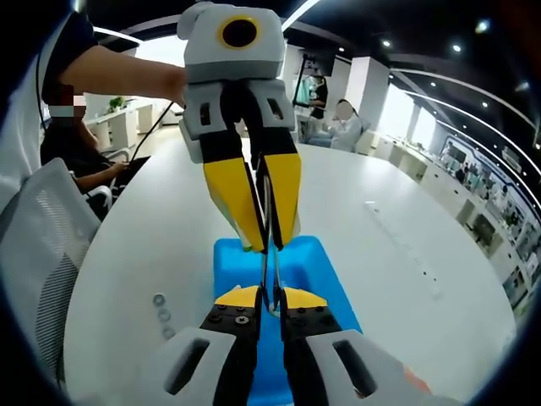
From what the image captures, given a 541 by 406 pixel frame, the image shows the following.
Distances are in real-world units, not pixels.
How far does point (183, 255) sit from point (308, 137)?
2.268m

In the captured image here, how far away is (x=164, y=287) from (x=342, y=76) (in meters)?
4.810

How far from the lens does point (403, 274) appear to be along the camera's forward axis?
0.773 feet

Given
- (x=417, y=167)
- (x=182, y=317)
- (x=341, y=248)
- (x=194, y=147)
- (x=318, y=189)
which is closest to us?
(x=194, y=147)

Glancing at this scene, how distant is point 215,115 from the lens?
3.87 inches

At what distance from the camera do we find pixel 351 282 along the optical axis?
0.219 meters

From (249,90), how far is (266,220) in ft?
0.321

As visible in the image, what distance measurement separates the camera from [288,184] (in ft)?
0.299

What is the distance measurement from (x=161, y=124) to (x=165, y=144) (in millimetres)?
4070

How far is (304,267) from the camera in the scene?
22.0cm

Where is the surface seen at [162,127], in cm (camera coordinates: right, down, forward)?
(-264.9, -194.2, 343.1)

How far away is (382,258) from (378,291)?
0.076 m

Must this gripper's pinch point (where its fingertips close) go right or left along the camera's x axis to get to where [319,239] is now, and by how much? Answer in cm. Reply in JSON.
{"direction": "right", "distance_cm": 7.5}

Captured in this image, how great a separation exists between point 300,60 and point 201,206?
1920 millimetres

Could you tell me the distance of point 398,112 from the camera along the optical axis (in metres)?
3.466

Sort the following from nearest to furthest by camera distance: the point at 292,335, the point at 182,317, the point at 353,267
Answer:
the point at 292,335 → the point at 182,317 → the point at 353,267

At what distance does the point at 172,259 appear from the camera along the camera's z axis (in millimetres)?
205

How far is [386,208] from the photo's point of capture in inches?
16.38

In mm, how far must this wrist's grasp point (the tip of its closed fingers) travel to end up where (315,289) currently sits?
90

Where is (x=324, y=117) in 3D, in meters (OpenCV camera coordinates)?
(0.752, -1.303, 2.273)

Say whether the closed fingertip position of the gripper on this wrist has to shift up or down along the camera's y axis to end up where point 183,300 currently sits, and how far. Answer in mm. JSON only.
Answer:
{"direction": "down", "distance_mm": 44}

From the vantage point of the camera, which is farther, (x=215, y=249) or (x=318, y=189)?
(x=318, y=189)

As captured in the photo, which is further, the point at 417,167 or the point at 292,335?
the point at 417,167

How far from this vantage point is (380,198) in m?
0.458

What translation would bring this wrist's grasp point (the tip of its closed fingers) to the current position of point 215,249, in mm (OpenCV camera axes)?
(-63, -19, 49)

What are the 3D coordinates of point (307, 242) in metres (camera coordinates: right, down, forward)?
(0.042, 0.042, 0.210)
